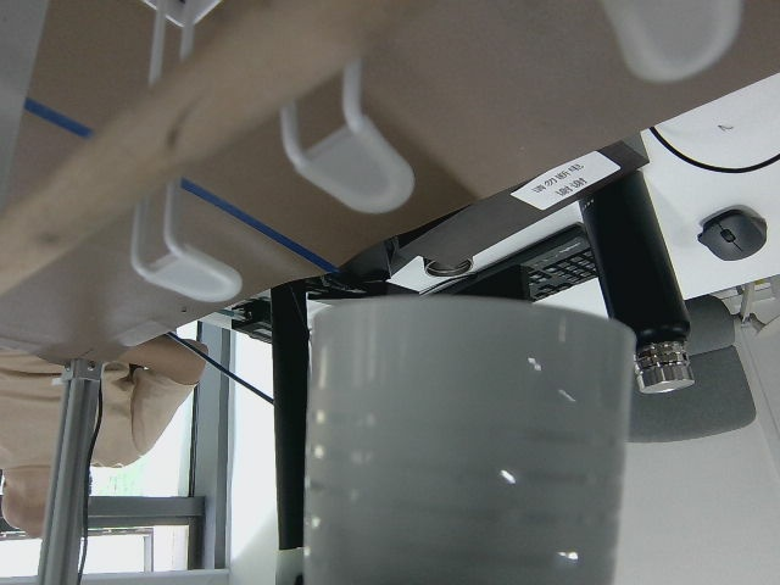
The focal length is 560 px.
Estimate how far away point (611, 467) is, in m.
0.122
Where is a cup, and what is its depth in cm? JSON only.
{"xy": [469, 417], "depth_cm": 11.4}
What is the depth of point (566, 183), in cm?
48.8
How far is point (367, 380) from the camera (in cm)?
12.1
